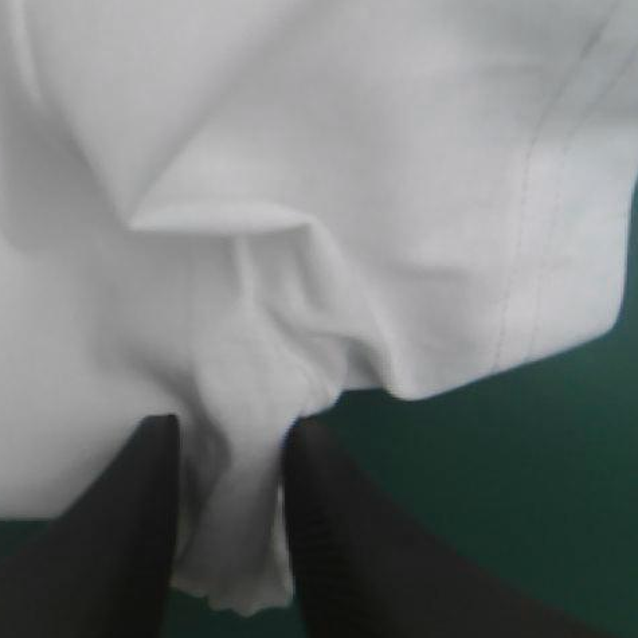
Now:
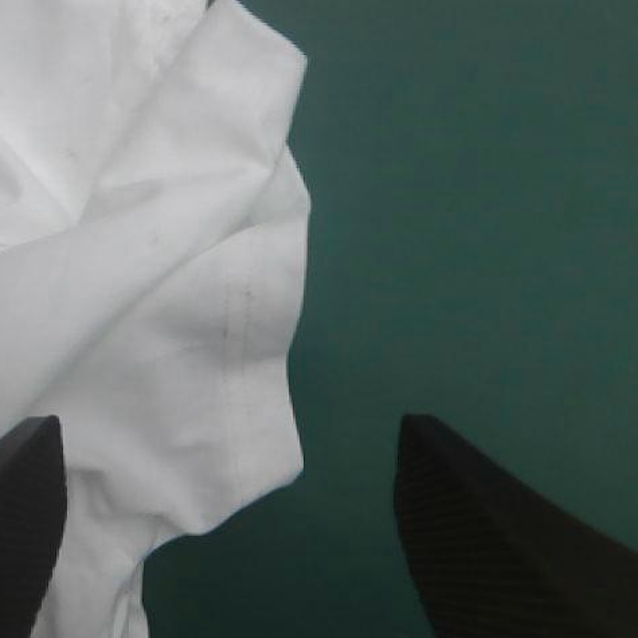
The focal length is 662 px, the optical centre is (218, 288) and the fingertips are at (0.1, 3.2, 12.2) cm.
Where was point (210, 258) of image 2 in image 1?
out of view
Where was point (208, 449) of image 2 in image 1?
[462, 280]
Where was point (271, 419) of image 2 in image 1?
[586, 242]
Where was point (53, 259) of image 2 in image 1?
out of view
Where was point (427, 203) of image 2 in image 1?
out of view
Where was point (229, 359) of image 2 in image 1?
[558, 108]
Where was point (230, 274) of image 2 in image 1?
out of view
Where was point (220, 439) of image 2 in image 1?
[489, 267]
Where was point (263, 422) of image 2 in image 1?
[571, 245]
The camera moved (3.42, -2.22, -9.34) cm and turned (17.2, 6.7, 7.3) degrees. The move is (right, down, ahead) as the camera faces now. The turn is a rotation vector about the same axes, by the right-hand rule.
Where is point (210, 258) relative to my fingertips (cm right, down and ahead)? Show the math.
Same point in image 1: out of view, so can't triangulate
Estimated depth ~ 19.1 cm
Right of the camera = (x - centre x) * depth / focal length = (210 - 218) * 19.1 / 662 = -0.2 cm
Down from the camera = (y - centre y) * depth / focal length = (258 - 288) * 19.1 / 662 = -0.9 cm
Offset = (right, down, depth) - fingertips = (-0.2, -0.9, 19.1) - (0.1, 3.2, 12.2) = (-0.3, -4.1, 6.9) cm
Between the fingers? no
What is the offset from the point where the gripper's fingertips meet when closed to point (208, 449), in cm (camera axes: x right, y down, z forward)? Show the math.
Same point in image 1: (462, 280)
Lens distortion: small
Without the rotation = (462, 280) rotated by (-17.2, -6.7, -7.3) degrees = (394, 454)
Shift in x = 394 - 208 = 186 px
Pixels from centre = 394 - 218 = 176 px
Depth = (focal length * move right - pixels from centre * move ahead) / shift = (662 * 3.42 - 176 * (-9.34)) / 186 = (2264.04 - (-1643.84)) / 186 = 3907.88 / 186 = 21.0 cm
Right of the camera = (x - centre x) * depth / focal length = (208 - 218) * 21.0 / 662 = -0.3 cm
Down from the camera = (y - centre y) * depth / focal length = (449 - 288) * 21.0 / 662 = 5.1 cm
Offset = (right, down, depth) - fingertips = (-0.3, 5.1, 21.0) - (0.1, 3.2, 12.2) = (-0.4, 1.9, 8.8) cm
Between the fingers? no
